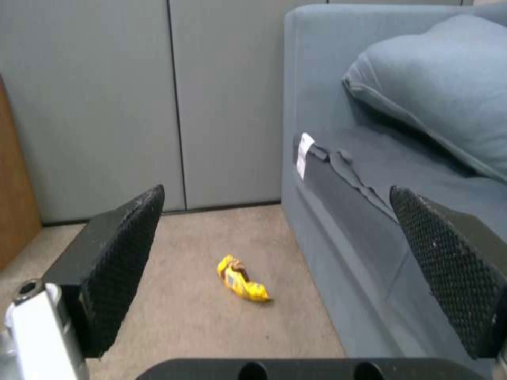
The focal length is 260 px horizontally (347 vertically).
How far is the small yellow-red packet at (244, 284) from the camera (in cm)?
78.9
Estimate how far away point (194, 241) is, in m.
0.97
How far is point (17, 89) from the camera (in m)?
0.88
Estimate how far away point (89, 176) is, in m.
1.03
